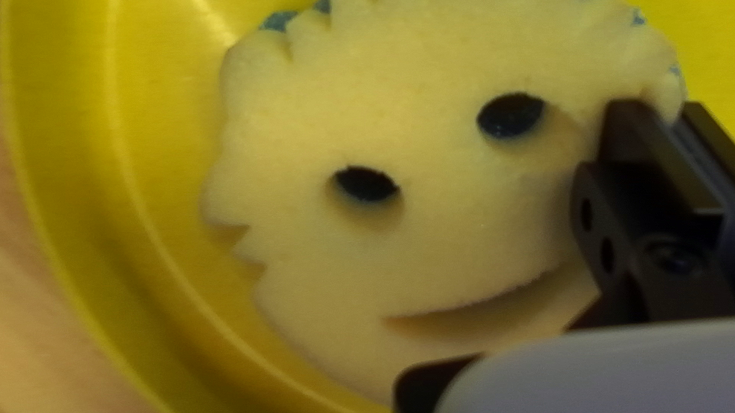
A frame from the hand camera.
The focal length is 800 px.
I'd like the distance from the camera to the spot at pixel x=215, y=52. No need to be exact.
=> 20 centimeters.
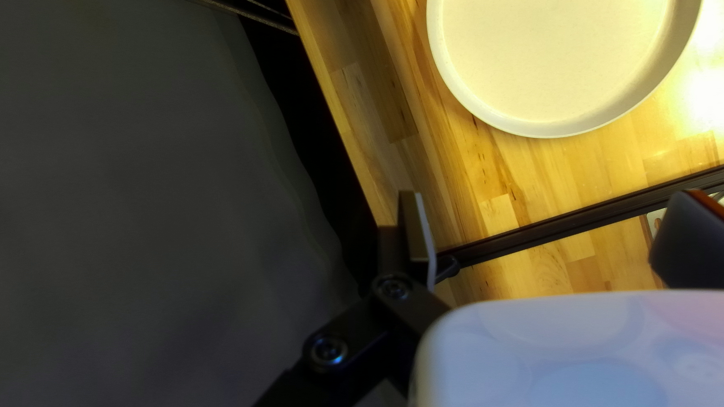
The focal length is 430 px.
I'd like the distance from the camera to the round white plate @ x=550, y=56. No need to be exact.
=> 43 centimeters.
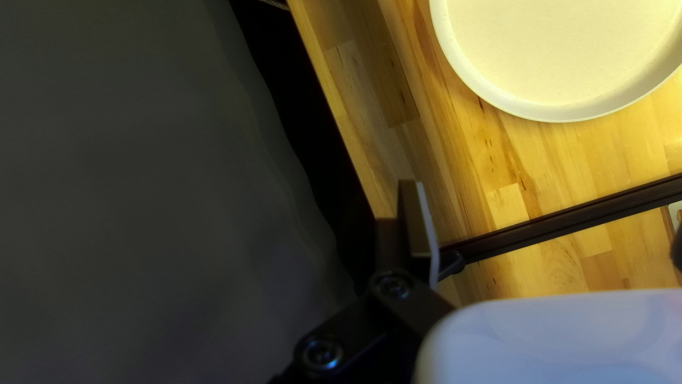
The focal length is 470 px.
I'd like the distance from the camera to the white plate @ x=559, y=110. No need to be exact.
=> 44 centimeters.
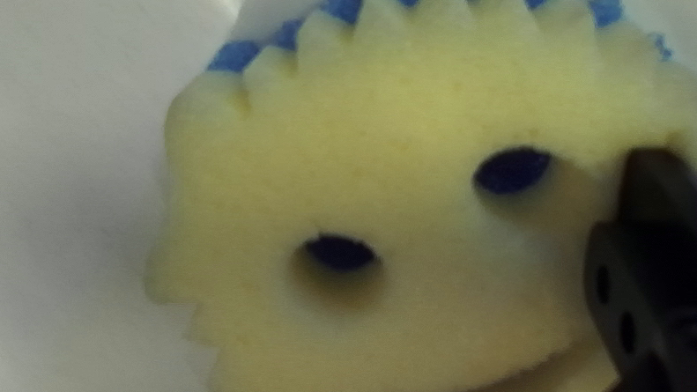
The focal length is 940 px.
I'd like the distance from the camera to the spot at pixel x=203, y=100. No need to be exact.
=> 15 centimeters.
